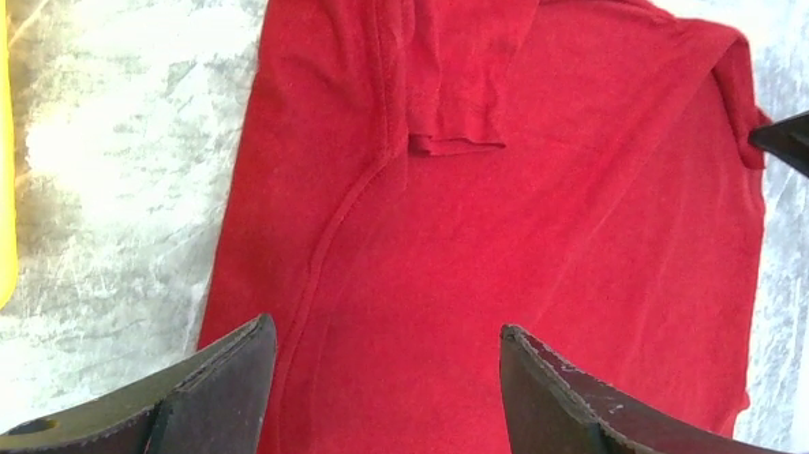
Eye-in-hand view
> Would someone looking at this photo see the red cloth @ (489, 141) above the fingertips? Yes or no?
Yes.
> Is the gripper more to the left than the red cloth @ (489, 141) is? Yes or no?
Yes.
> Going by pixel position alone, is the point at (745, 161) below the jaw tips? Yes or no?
No.
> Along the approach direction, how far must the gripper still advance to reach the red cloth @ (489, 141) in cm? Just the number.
21
